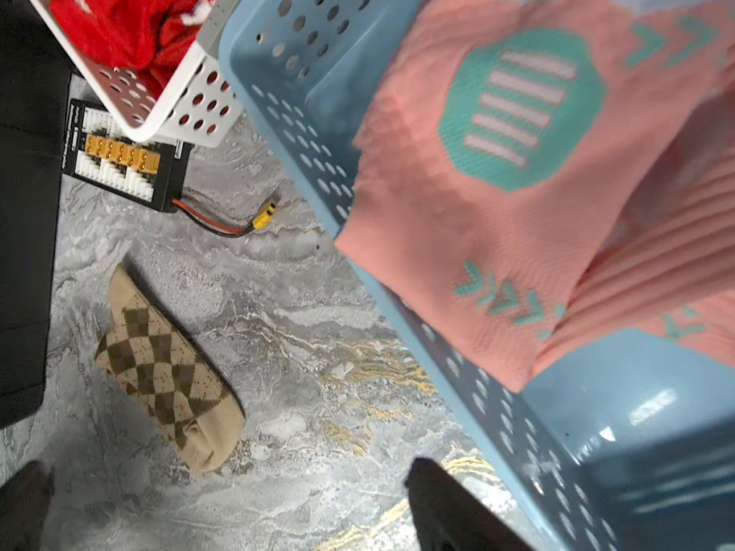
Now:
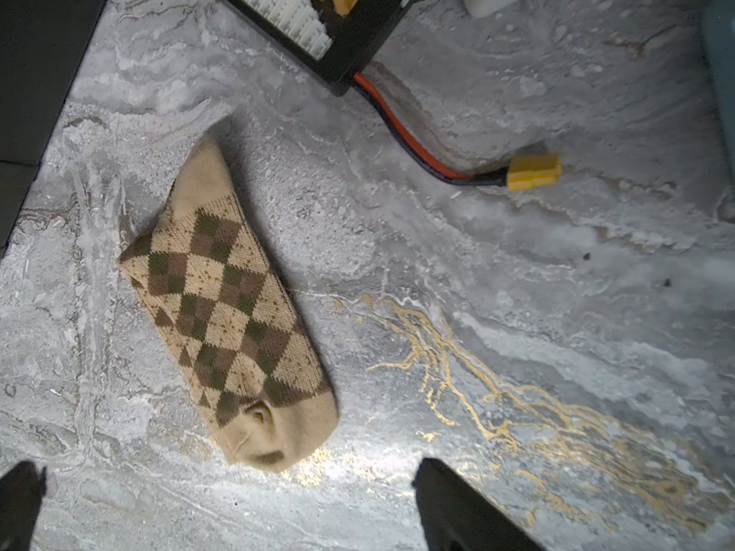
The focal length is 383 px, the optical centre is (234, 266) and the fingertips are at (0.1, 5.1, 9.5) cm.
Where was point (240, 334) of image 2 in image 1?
[171, 378]
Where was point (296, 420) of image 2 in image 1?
[212, 422]
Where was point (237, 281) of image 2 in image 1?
[158, 344]
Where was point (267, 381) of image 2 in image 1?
[189, 402]
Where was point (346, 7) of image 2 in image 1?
[154, 170]
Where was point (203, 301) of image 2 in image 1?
[147, 366]
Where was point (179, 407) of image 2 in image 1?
[162, 450]
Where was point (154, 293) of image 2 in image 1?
[118, 373]
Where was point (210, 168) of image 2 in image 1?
[121, 281]
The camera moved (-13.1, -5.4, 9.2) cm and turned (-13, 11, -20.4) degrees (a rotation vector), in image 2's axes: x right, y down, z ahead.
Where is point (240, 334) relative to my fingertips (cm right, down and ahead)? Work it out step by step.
Match in image 1: (171, 378)
Lens distortion: small
Without the rotation = (171, 378) rotated by (13, -11, 20.4) degrees = (75, 251)
Parallax in x = 75 − 240 = -165 px
Pixels from centre = 75 − 234 = -159 px
Depth = (focal length × move right − pixels from centre × move ahead) ÷ parallax = (383 × (-13.1) − (-159) × 9.2) ÷ (-165) = (-5017.3 − (-1462.8)) ÷ (-165) = -3554.5 ÷ (-165) = 21.5 cm
Right of the camera ≈ 0.4 cm
Down from the camera ≈ 3.6 cm
Offset = (right, down, depth) − fingertips = (0.4, 3.6, 21.5) − (0.1, 5.1, 9.5) = (0.3, -1.5, 12.0) cm
Between the fingers? no
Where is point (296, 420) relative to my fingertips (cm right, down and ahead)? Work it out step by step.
Match in image 1: (212, 422)
Lens distortion: small
Without the rotation = (212, 422) rotated by (13, -11, 20.4) degrees = (104, 304)
Parallax in x = 104 − 296 = -192 px
Pixels from centre = 104 − 234 = -130 px
Depth = (focal length × move right − pixels from centre × move ahead) ÷ parallax = (383 × (-13.1) − (-130) × 9.2) ÷ (-192) = (-5017.3 − (-1196)) ÷ (-192) = -3821.3 ÷ (-192) = 19.9 cm
Right of the camera ≈ 3.3 cm
Down from the camera ≈ 7.5 cm
Offset = (right, down, depth) − fingertips = (3.3, 7.5, 19.9) − (0.1, 5.1, 9.5) = (3.2, 2.4, 10.4) cm
Between the fingers? no
